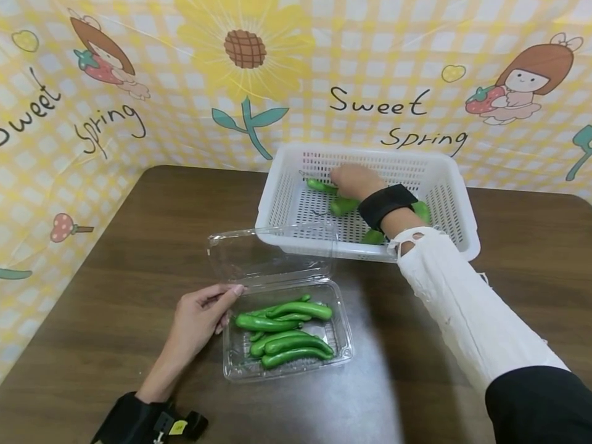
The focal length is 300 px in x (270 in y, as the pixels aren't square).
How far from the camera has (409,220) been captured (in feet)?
1.286

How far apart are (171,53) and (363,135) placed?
340 millimetres

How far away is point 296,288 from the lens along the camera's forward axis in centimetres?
49.1

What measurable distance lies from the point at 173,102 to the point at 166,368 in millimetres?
442

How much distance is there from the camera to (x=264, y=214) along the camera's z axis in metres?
0.487

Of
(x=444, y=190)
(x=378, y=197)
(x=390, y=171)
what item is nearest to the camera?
(x=378, y=197)

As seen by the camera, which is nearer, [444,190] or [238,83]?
[238,83]

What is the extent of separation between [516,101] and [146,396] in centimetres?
68.1

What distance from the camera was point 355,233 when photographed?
0.587 metres

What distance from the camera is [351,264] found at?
530 mm

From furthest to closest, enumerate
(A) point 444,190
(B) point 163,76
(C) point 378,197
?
(A) point 444,190 → (B) point 163,76 → (C) point 378,197

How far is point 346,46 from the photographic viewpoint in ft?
1.308

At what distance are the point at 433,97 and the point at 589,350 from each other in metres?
0.494

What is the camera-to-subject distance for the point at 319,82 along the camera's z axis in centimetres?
46.0

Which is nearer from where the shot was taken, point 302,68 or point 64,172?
point 302,68

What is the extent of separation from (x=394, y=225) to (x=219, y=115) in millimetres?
363

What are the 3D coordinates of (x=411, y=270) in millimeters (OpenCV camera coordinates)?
(134, 62, 340)

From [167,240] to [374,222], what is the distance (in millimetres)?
402

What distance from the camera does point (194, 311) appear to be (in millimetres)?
404

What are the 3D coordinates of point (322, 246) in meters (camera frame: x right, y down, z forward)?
(0.040, 0.039, 0.434)

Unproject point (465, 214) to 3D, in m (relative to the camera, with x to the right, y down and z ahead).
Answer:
(0.282, -0.013, 0.482)

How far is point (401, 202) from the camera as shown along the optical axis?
0.418m
